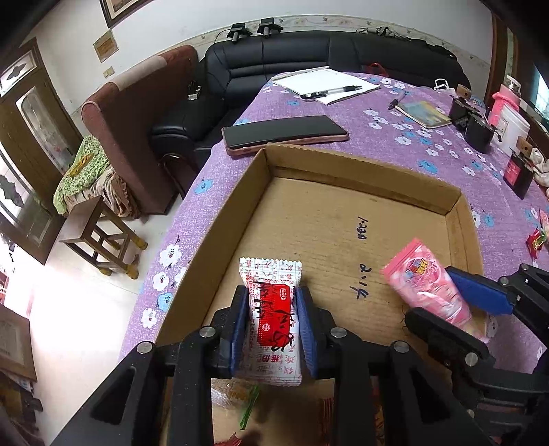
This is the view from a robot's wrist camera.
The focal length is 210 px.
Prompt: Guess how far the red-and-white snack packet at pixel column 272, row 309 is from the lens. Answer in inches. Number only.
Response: 4.2

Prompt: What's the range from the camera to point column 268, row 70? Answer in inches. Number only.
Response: 38.7

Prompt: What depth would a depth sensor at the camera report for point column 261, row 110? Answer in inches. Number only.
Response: 12.4

